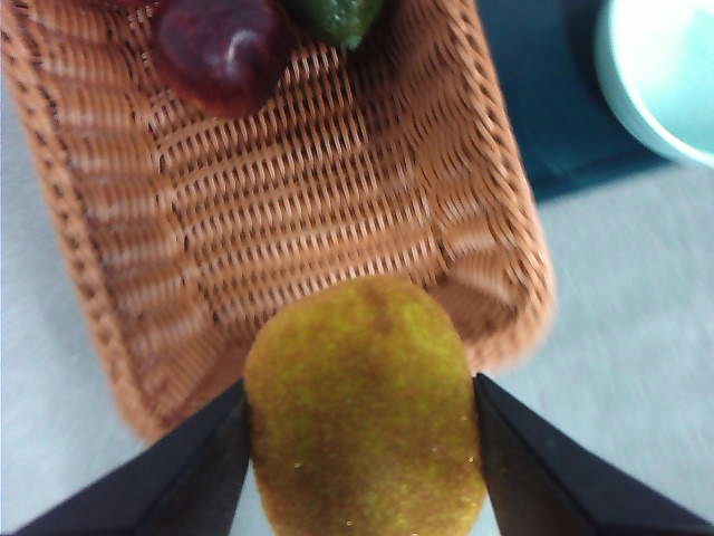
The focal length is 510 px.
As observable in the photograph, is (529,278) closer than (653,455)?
Yes

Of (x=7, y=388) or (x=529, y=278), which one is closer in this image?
(x=529, y=278)

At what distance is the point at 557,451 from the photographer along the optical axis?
8.6 centimetres

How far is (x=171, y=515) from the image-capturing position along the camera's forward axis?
80 millimetres

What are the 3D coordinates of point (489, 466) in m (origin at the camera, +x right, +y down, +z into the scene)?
(0.026, 0.042, 0.108)

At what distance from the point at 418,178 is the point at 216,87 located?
4.31 inches

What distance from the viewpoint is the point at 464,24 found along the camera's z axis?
21.8 centimetres

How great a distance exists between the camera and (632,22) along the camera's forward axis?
10.82 inches

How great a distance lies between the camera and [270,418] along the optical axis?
4.23 inches

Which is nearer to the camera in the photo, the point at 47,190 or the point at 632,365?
the point at 47,190

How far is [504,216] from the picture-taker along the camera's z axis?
221mm

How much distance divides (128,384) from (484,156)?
182mm

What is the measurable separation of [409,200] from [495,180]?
63 millimetres

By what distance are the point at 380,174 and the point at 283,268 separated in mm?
72

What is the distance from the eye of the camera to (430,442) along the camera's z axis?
104 mm

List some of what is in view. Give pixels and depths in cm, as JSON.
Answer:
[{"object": "purple fruit", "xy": [224, 50], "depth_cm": 21.3}, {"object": "yellowish fruit", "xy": [363, 408], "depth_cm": 10.3}, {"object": "basket", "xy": [291, 213], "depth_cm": 27.2}]

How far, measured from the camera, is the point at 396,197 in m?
0.272

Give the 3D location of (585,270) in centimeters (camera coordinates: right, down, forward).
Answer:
(12.3, 0.1, 28.5)
